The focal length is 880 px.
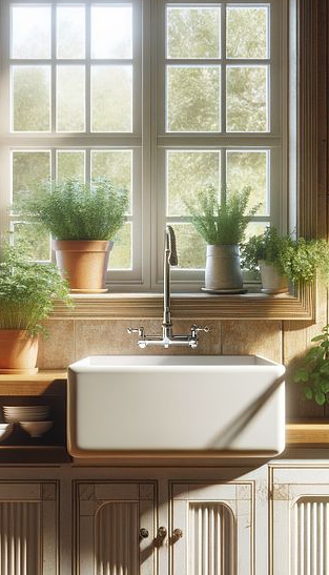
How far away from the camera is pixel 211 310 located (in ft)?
10.1

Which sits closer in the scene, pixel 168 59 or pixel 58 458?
pixel 58 458

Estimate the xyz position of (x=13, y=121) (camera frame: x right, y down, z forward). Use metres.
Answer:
(-0.57, -0.62, 3.33)

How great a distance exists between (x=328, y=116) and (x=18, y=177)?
1144mm

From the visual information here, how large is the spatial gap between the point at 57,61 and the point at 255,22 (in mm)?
751

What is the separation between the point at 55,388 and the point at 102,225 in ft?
2.27

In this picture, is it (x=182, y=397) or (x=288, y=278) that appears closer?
(x=182, y=397)

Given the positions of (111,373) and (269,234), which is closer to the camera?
(111,373)

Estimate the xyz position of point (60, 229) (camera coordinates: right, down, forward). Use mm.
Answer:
(-368, -203, 3123)

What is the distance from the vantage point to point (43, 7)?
3.36 m

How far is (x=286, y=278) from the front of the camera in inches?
123

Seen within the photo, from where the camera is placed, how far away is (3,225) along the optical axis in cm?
328

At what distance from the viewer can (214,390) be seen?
241 cm

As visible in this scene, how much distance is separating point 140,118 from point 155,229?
42 centimetres

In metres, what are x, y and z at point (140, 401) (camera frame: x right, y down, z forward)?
(-0.07, 0.31, 2.39)

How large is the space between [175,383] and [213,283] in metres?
0.81

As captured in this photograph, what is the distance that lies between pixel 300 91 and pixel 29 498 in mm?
1669

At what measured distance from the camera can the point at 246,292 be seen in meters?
3.18

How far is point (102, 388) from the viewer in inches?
94.3

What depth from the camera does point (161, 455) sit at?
94.9 inches

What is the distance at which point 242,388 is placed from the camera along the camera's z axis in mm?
2419
